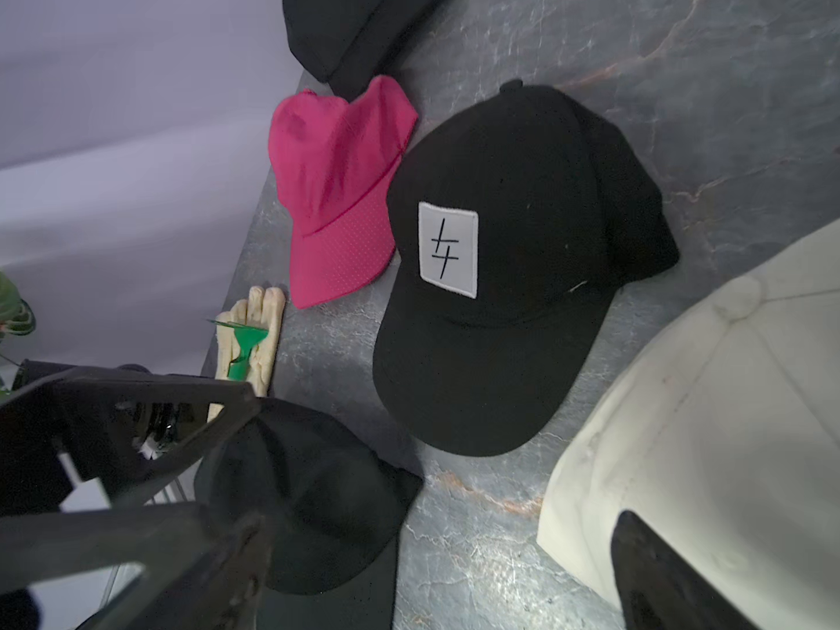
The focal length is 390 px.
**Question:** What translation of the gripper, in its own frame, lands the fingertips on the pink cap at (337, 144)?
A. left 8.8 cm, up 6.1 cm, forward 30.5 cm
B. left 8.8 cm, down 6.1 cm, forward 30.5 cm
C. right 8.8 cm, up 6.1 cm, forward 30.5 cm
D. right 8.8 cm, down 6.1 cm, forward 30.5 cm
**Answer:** A

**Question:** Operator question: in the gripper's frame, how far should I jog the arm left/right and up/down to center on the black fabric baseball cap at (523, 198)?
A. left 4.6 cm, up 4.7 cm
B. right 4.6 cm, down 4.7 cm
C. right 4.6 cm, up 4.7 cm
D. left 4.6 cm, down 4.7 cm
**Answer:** C

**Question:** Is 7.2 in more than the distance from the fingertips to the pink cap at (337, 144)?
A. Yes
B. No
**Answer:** B

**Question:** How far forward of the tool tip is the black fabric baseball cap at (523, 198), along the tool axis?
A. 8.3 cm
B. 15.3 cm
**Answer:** B

